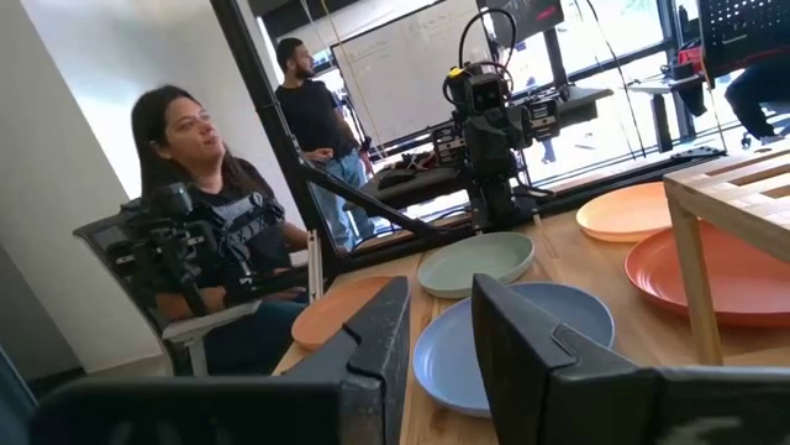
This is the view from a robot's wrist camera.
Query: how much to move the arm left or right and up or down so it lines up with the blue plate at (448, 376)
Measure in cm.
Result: Move 3.6 centimetres right and 23.2 centimetres down to align with the blue plate at (448, 376).
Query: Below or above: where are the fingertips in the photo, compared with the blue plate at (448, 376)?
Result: The fingertips appear above the blue plate at (448, 376) in the photo.
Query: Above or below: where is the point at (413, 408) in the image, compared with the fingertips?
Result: The point at (413, 408) appears below the fingertips in the image.
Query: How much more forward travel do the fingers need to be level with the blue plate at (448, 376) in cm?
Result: Approximately 23.1 centimetres.
